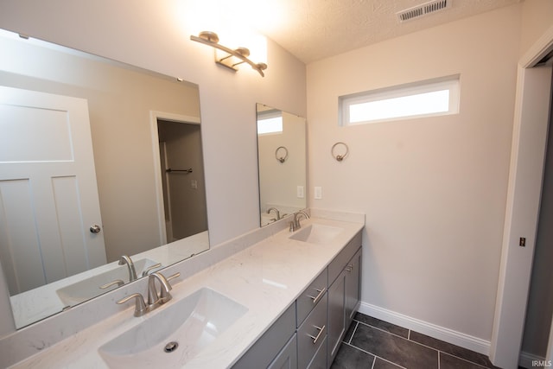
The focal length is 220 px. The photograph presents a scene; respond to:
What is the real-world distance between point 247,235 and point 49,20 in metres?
1.39

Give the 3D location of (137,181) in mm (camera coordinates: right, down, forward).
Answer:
(-673, -17, 1074)

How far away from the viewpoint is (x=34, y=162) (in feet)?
2.50

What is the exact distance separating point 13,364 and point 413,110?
2.58 meters

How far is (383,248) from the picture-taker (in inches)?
79.4

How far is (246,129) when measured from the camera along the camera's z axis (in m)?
1.59

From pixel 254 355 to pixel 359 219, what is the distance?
5.16ft

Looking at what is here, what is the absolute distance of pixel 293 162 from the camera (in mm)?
2154

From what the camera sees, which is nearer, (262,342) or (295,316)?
(262,342)

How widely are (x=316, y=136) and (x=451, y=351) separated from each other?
6.85ft

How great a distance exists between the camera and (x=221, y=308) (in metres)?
1.03

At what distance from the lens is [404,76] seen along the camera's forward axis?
1.79 meters

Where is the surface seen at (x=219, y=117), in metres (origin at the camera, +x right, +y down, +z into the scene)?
(-0.36, -0.42, 1.38)

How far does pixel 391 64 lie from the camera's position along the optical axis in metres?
1.82

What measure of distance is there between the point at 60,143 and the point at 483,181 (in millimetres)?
2421

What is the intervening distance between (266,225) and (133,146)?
43.4 inches

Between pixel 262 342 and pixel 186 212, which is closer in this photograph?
pixel 262 342

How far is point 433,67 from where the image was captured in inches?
66.2

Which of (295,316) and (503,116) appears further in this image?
(503,116)

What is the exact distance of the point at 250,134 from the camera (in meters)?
1.62

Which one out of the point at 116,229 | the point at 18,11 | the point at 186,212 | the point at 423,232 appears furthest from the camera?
the point at 423,232

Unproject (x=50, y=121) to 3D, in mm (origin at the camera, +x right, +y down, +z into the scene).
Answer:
(-818, -228, 801)

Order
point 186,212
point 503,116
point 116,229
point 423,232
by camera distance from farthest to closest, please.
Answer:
point 423,232 → point 503,116 → point 186,212 → point 116,229
